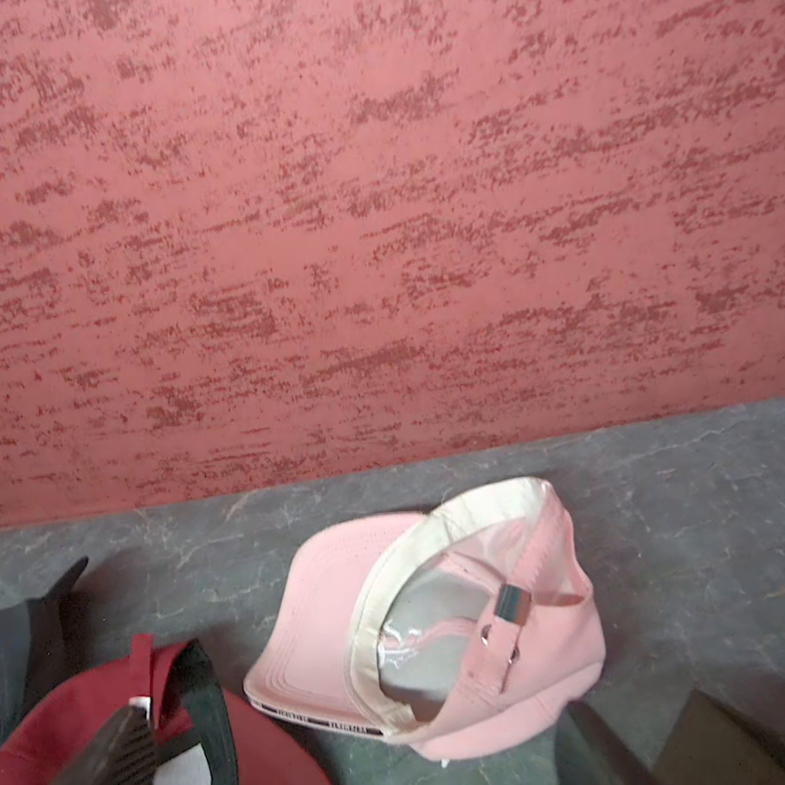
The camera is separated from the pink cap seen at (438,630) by 44.2 cm.
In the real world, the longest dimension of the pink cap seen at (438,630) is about 26.2 cm.
